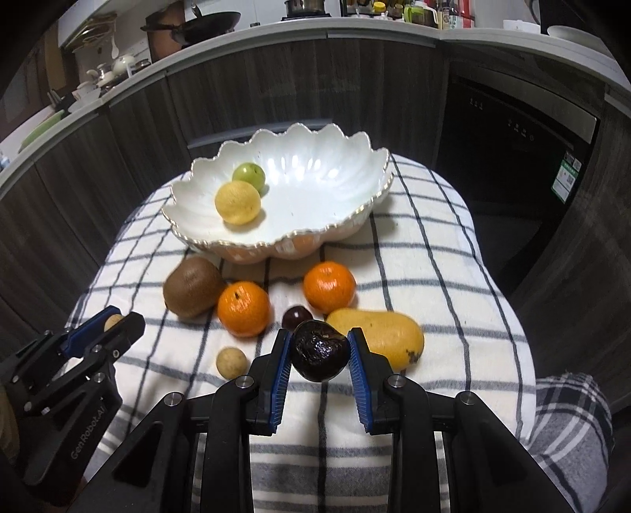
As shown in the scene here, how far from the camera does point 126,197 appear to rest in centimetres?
85.3

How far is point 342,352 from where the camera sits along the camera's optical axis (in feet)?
0.34

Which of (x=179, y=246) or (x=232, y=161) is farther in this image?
(x=232, y=161)

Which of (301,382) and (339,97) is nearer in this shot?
(301,382)

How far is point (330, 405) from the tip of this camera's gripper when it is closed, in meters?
0.07

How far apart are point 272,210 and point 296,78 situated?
2.087 feet

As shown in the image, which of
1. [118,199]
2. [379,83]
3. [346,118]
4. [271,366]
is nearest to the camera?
[271,366]

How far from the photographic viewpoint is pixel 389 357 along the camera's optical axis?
0.506ft

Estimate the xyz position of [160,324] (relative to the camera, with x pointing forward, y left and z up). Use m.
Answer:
(0.217, 0.171, -0.056)

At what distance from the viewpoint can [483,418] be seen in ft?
0.16

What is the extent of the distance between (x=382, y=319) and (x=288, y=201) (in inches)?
8.49

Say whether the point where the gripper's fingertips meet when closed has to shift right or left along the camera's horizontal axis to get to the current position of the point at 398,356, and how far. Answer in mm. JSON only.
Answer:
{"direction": "right", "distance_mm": 53}

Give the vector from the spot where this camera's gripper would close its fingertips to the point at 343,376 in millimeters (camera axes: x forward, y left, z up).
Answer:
(49, -18, -45)

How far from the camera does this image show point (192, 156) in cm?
83.0

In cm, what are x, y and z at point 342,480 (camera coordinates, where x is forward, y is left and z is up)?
(12.4, -1.6, -14.7)

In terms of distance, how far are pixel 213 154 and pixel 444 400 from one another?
40.95 inches

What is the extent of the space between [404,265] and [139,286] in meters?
0.32

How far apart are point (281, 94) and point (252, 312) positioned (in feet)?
2.61

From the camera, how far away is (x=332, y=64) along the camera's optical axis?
0.57 meters

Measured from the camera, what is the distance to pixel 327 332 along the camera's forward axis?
11.0 centimetres

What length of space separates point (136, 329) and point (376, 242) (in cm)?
24.7

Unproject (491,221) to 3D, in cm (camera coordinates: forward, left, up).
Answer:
(87.2, -76.8, 22.7)

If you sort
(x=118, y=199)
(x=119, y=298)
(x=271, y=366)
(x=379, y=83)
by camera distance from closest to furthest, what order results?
(x=271, y=366) < (x=119, y=298) < (x=379, y=83) < (x=118, y=199)

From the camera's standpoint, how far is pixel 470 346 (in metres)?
0.18

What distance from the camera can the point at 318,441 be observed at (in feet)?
0.48

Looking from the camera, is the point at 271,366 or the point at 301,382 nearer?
the point at 271,366

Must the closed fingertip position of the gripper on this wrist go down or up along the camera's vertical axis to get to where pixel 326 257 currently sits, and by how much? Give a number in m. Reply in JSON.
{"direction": "up", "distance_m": 0.053}
